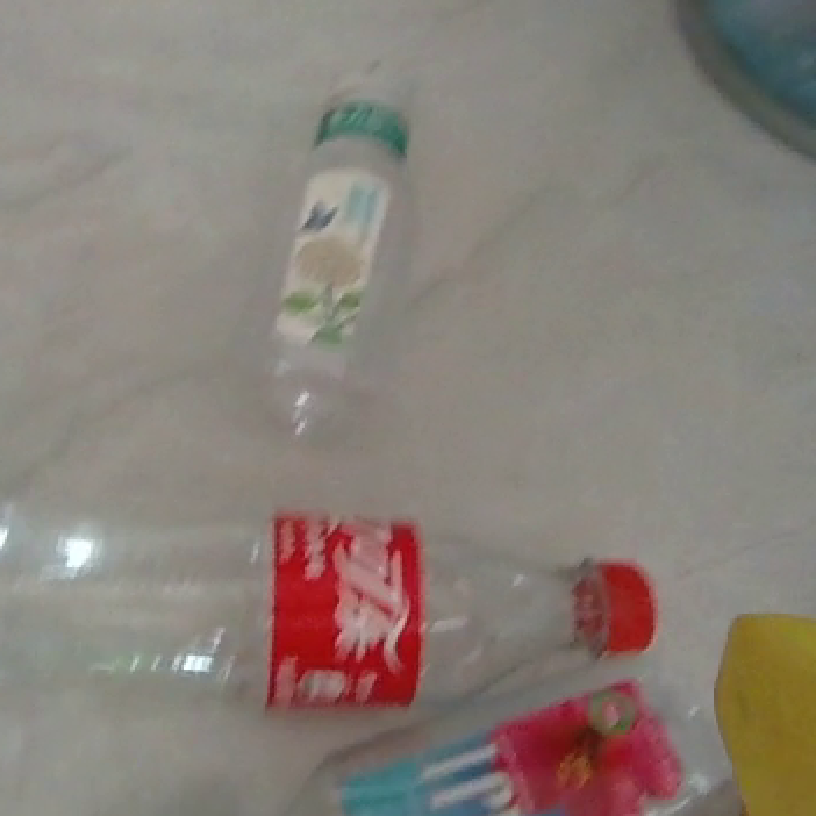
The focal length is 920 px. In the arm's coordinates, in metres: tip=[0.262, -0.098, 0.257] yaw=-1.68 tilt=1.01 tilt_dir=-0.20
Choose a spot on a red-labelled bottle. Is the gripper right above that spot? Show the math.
Red-labelled bottle: at (324, 607)
Where the gripper would land: (216, 807)
Offset right in the image ~ 0.026 m
Offset up in the image ~ 0.049 m
Image right, in the arm's axes = (cos(yaw), sin(yaw)) = (cos(-1.68), sin(-1.68)) = (-0.109, -0.994)
Image up, in the arm's axes = (-sin(yaw), cos(yaw)) = (0.994, -0.109)
Move = offset right * image right + offset up * image up = 0.026 * (-0.109, -0.994) + 0.049 * (0.994, -0.109) = (0.046, -0.031) m
Target = tip + move = (0.262, -0.098) + (0.046, -0.031) = (0.308, -0.129) m
Distance to move = sqrt(0.046**2 + (-0.031)**2) = 0.055 m
Lined up (within 0.02 m)? 0.055 >= 0.02, so no
